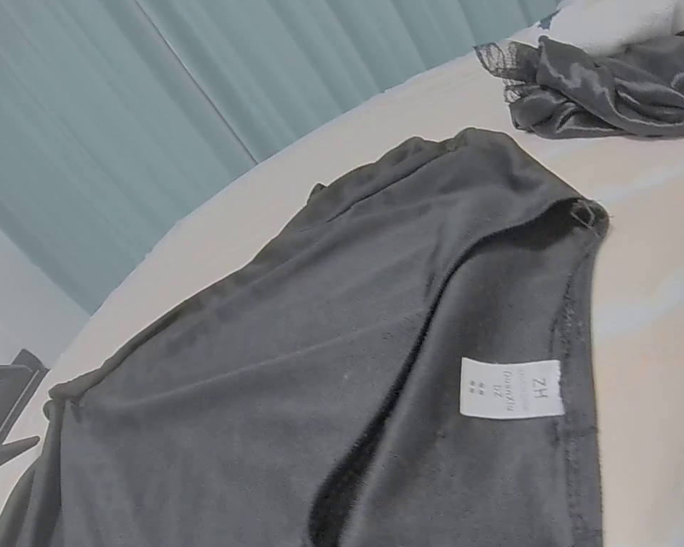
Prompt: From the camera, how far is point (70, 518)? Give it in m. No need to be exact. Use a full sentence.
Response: In this image, the depth of point (70, 518) is roughly 0.20m.

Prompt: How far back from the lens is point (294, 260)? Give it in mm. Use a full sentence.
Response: Relative to the camera, point (294, 260) sits at a depth of 270mm.

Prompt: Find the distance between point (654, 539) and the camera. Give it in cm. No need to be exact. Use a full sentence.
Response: Relative to the camera, point (654, 539) sits at a depth of 5cm.

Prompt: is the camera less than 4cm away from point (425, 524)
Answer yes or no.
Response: no

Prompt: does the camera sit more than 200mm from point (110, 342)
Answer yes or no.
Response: yes

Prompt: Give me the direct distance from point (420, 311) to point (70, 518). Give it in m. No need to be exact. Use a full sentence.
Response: Point (70, 518) lies at a distance from point (420, 311) of about 0.28m.

